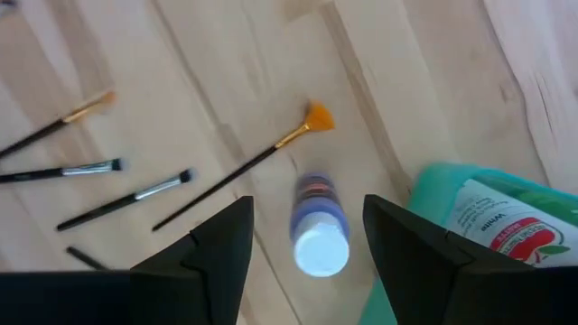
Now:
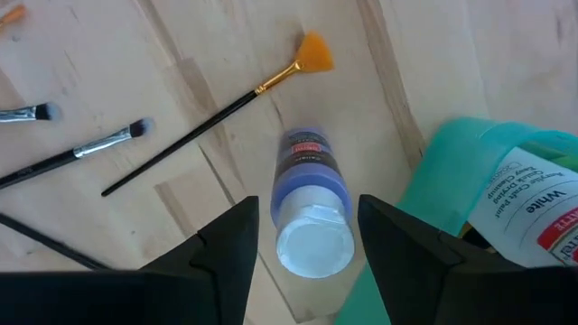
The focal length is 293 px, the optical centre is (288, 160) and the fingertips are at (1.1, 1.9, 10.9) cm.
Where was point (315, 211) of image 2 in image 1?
[321, 226]
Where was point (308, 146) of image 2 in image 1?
[316, 186]
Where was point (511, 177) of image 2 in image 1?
[473, 206]
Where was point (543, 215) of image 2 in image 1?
[491, 231]
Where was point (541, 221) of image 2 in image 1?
[490, 236]
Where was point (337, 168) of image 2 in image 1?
[338, 202]
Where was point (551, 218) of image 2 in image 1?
[495, 233]
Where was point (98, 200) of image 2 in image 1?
[149, 235]
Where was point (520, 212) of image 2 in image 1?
[477, 231]
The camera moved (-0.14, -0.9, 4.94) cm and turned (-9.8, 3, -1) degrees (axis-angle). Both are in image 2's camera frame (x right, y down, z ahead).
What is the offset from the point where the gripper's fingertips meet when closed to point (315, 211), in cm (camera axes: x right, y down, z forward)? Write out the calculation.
Same point in image 1: (321, 226)
Lens distortion: small
Corrected for the turn = (321, 226) rotated by (9.8, -3, 1) degrees = (304, 175)
Parallax in y = 175 - 211 = -36 px
Pixels from centre = 175 - 160 = 15 px
Depth = (focal length × move down - pixels from centre × move ahead) / parallax = (293 × (-0.9) - 15 × 4.94) / (-36) = (-263.7 - 74.1) / (-36) = -337.8 / (-36) = 9.4 cm
Right of the camera = (x - centre x) × depth / focal length = (315 - 288) × 9.4 / 293 = 0.9 cm
Down from the camera = (y - centre y) × depth / focal length = (211 - 160) × 9.4 / 293 = 1.6 cm
Offset = (right, down, depth) - fingertips = (0.9, 1.6, 9.4) - (1.1, 1.9, 10.9) = (-0.2, -0.3, -1.5) cm
Between the fingers? yes
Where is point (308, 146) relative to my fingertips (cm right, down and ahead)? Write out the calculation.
Same point in image 1: (316, 186)
Lens distortion: small
Corrected for the turn = (316, 186) rotated by (9.8, -3, 1) degrees = (301, 136)
Parallax in y = 136 - 146 = -10 px
Pixels from centre = 136 - 160 = -24 px
Depth = (focal length × move down - pixels from centre × move ahead) / parallax = (293 × (-0.9) - (-24) × 4.94) / (-10) = (-263.7 - (-118.56)) / (-10) = -145.14 / (-10) = 14.5 cm
Right of the camera = (x - centre x) × depth / focal length = (308 - 288) × 14.5 / 293 = 1.0 cm
Down from the camera = (y - centre y) × depth / focal length = (146 - 160) × 14.5 / 293 = -0.7 cm
Offset = (right, down, depth) - fingertips = (1.0, -0.7, 14.5) - (1.1, 1.9, 10.9) = (-0.1, -2.6, 3.6) cm
Between the fingers? no
